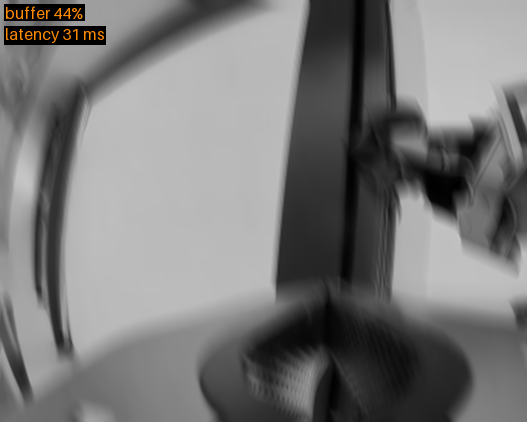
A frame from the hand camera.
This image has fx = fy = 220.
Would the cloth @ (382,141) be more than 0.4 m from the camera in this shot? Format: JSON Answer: {"result": false}
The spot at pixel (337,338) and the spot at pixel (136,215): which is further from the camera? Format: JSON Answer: {"result": "spot at pixel (136,215)"}
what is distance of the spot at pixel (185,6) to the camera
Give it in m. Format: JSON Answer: {"result_m": 0.568}
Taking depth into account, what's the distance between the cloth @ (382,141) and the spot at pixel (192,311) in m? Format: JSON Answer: {"result_m": 0.707}
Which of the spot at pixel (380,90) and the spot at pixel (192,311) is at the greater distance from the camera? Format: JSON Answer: {"result": "spot at pixel (192,311)"}
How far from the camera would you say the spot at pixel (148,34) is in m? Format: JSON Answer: {"result_m": 0.706}
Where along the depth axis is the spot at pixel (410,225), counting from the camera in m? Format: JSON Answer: {"result_m": 0.413}
